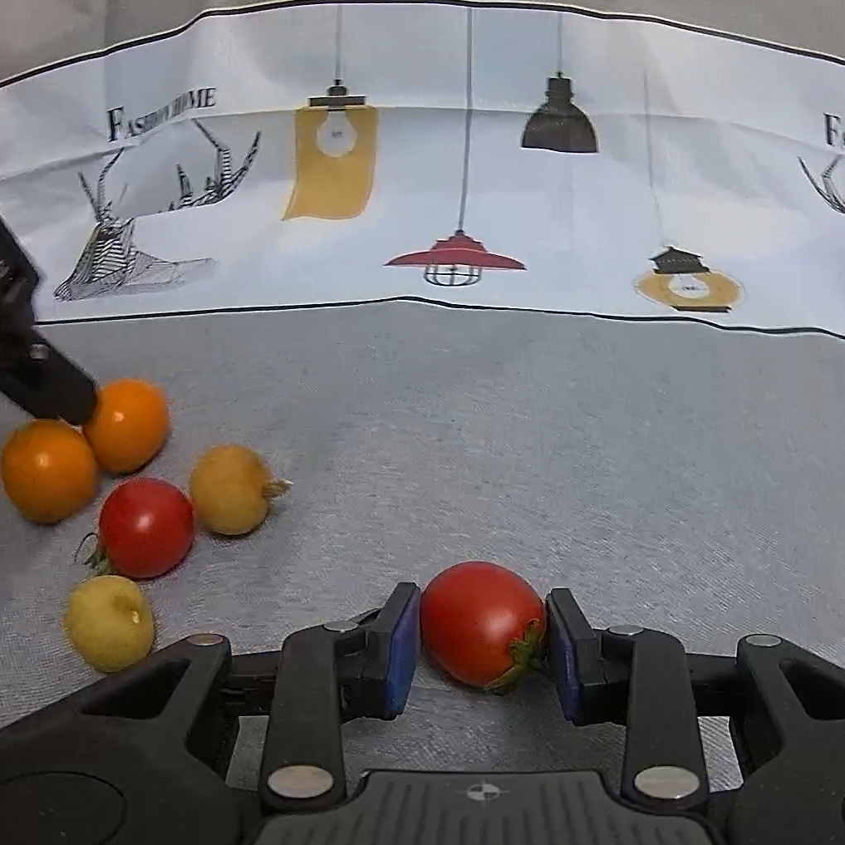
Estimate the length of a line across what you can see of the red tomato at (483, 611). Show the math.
True size ≈ 2.9 cm
Edges: (471, 687), (492, 563)
Size in the image = sqrt((492 - 471)^2 + (687 - 563)^2) = 126 px
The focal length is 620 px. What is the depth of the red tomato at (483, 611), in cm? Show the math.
Depth = focal length * true size / size in the image = 620 * 2.9 / 126 = 14.3 cm
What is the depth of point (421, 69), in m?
0.396
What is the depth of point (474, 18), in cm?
38.1
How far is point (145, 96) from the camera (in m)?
0.381
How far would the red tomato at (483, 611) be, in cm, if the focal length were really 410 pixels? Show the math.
Depth = focal length * true size / size in the image = 410 * 2.9 / 126 = 9.4 cm
